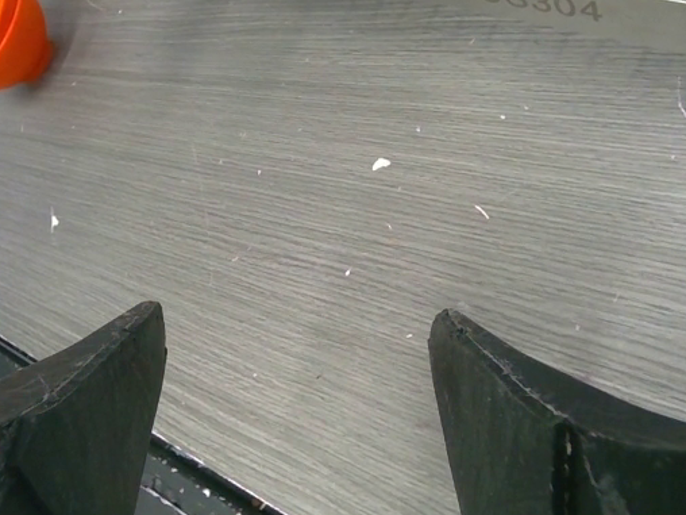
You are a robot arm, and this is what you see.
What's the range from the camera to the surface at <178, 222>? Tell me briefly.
From the lens, the surface at <178, 222> is about 384 mm away.
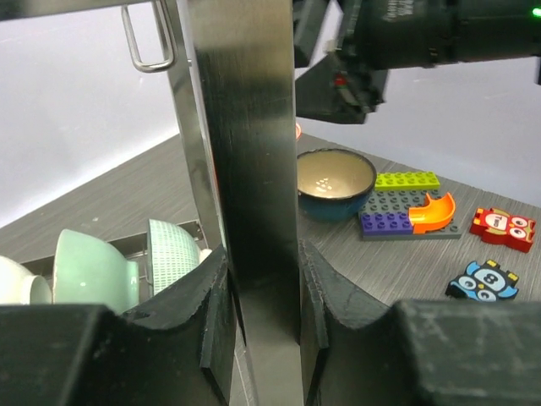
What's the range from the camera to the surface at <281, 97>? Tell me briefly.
From the lens, the surface at <281, 97> is about 83 mm away.
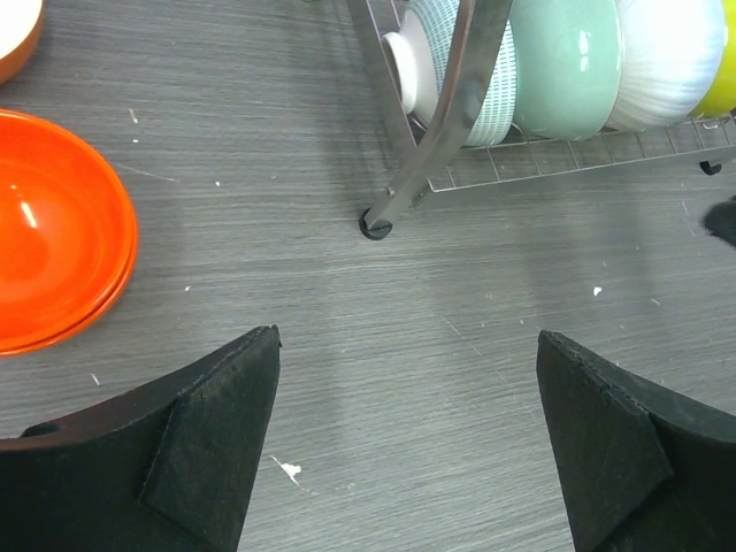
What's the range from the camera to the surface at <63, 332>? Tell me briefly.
From the lens, the surface at <63, 332> is about 241 mm away.
